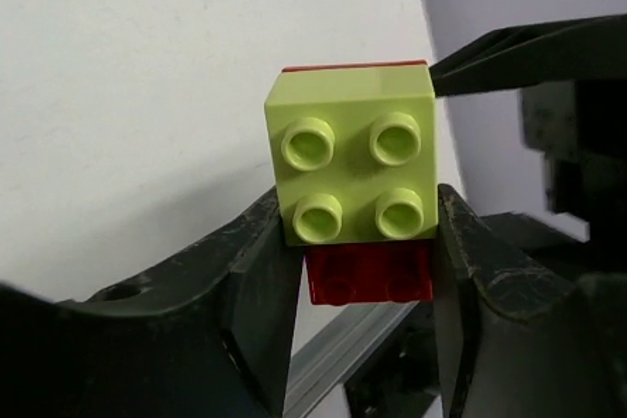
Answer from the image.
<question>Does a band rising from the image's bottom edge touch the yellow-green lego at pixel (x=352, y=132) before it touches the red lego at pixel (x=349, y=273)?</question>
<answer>No.</answer>
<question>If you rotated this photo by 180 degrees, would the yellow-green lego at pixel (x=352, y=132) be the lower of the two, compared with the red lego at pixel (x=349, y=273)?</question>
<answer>Yes.</answer>
